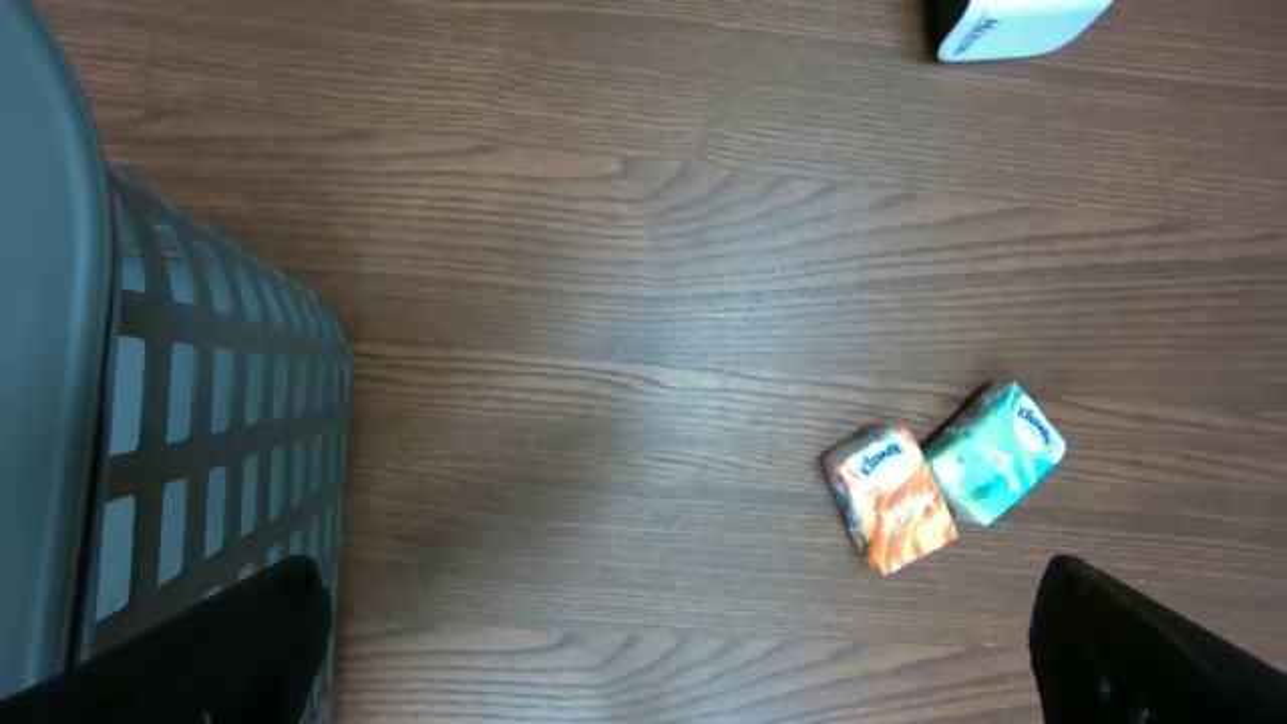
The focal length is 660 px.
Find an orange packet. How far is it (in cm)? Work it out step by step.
Pixel: (881, 481)
Edges: (857, 435), (918, 558)
Size in pixels = √((918 - 857)² + (558 - 435)²) = 137 px
True size ≈ 7.9 cm
Distance from the camera = focal length × true size / size in pixels = 660 × 7.9 / 137 = 38.1 cm
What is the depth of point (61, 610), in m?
0.115
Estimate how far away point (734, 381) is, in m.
0.399
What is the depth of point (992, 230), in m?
0.416
